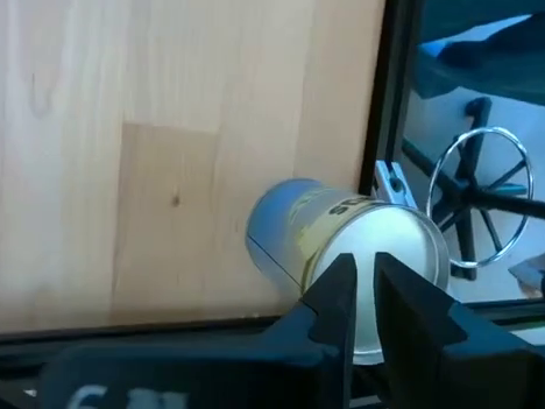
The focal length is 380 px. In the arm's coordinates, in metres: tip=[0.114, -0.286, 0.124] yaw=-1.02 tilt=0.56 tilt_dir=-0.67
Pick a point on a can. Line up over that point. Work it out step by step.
Can: at (315, 221)
Where the gripper would land: (230, 205)
Gap right in the image ≈ 0.015 m
Gap up in the image ≈ 0.003 m
Image right, in the arm's axes = (cos(yaw), sin(yaw)) = (cos(-1.02), sin(-1.02)) = (0.523, -0.852)
Image up, in the arm's axes = (-sin(yaw), cos(yaw)) = (0.852, 0.523)
Move = gap right × image right + gap up × image up = 0.015 × (0.523, -0.852) + 0.003 × (0.852, 0.523) = (0.010, -0.011) m
Target = tip + move = (0.114, -0.286) + (0.010, -0.011) = (0.124, -0.297) m
Distance to move = √(0.010² + (-0.011)²) = 0.015 m
Lined up to begin with (within 0.02 m)? 0.015 < 0.02, so yes
